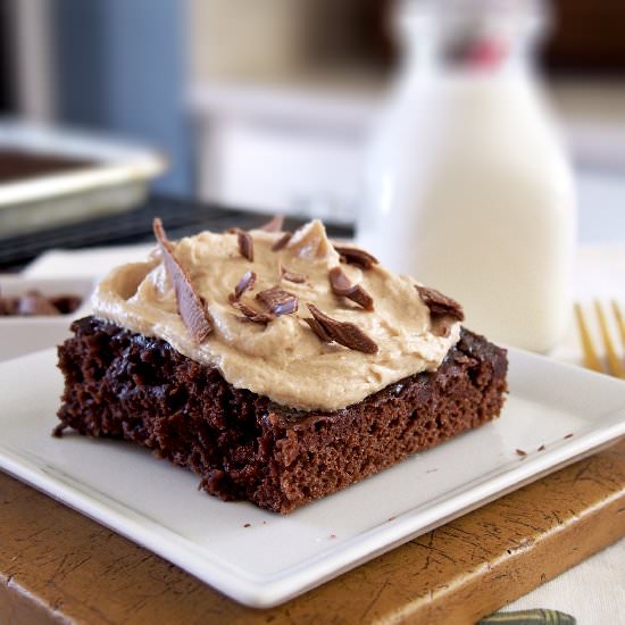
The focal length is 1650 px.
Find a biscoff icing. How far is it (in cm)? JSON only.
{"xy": [286, 336], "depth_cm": 33.4}
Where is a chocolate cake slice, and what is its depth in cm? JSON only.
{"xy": [274, 365], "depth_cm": 33.1}
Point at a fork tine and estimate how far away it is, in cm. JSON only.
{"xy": [586, 342], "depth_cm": 42.9}
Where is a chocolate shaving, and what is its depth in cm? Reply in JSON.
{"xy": [183, 289], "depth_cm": 34.8}
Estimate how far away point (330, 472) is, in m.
0.33
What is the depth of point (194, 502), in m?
0.33
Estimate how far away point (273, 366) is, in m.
0.33
